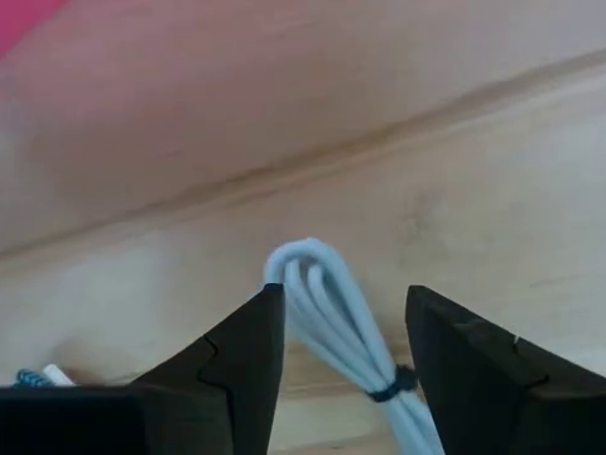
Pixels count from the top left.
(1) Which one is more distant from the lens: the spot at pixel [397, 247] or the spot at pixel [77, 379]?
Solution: spot at pixel [77, 379]
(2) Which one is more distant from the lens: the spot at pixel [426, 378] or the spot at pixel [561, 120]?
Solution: spot at pixel [561, 120]
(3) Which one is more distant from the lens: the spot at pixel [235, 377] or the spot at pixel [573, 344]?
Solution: spot at pixel [573, 344]
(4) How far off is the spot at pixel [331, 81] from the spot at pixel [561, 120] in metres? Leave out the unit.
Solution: 0.065
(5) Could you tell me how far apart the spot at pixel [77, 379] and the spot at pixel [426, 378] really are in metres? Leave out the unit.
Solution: 0.128
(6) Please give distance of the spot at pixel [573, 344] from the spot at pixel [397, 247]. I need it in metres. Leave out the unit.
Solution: 0.067
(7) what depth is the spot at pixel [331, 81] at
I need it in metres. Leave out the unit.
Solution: 0.115
